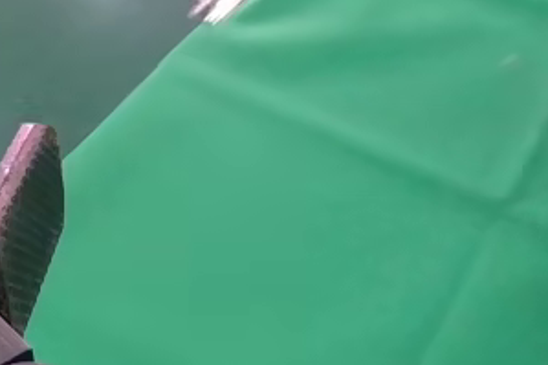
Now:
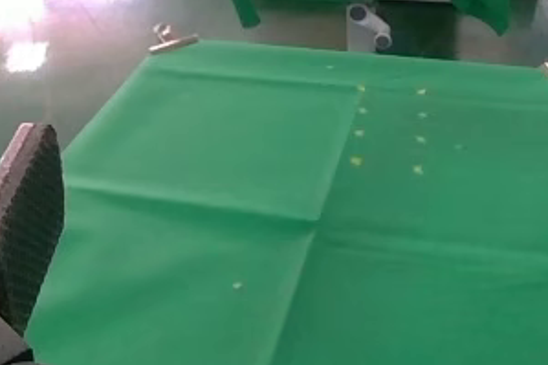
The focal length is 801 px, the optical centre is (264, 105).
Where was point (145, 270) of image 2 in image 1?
[415, 27]
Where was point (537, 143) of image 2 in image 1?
out of view
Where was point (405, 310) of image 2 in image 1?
out of view
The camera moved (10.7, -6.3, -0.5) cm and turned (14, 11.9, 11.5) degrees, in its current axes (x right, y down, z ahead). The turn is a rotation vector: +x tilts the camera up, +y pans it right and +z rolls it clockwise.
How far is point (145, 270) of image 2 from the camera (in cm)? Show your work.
Match in image 1: (415, 27)
Lens distortion: small
With the camera's turn undone = (415, 27) rotated by (-14, -11.9, -11.5) degrees = (249, 211)
Parallax in x = 249 - 145 = 104 px
Pixels from centre = 249 - 264 = -15 px
Depth = (focal length × move right - pixels from centre × move ahead) / parallax = (801 × 10.7 - (-15) × (-0.5)) / 104 = (8570.7 - 7.5) / 104 = 8563.2 / 104 = 82.3 cm
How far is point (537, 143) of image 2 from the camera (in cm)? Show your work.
Match in image 1: out of view, so can't triangulate
Depth ≈ 99.9 cm
